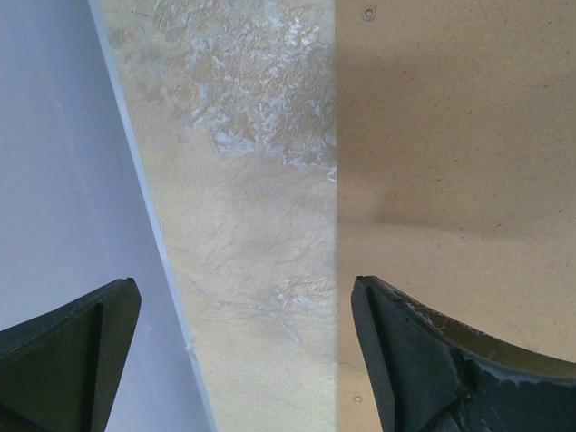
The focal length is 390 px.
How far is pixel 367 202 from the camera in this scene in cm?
17.8

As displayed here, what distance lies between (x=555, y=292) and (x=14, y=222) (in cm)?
26.2

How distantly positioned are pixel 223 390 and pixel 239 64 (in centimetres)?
22.0

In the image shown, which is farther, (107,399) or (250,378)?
(250,378)

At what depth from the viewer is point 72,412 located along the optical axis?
0.094 meters

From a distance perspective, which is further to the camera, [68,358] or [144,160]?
[144,160]

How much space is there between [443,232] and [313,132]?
7.1cm

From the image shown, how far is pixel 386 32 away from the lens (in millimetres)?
147

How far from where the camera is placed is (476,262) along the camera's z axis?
0.172 m

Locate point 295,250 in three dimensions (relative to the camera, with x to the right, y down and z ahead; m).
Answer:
(0.003, 0.018, 0.203)

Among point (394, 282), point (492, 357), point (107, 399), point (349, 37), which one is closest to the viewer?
point (492, 357)

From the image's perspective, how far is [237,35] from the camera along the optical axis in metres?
0.167

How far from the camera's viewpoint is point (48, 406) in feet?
0.276

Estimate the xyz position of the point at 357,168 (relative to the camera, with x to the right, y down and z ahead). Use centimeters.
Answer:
(3.0, -2.1, 17.3)

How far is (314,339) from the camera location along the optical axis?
0.224 metres

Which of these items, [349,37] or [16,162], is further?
[16,162]

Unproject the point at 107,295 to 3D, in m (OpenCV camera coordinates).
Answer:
(-0.056, 0.025, 0.118)

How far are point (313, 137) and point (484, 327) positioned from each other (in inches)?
4.63

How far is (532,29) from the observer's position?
132mm

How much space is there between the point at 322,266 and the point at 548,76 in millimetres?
121

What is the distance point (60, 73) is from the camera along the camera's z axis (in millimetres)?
212

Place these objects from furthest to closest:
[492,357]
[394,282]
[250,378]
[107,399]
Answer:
[250,378]
[394,282]
[107,399]
[492,357]

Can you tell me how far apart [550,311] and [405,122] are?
10.2cm
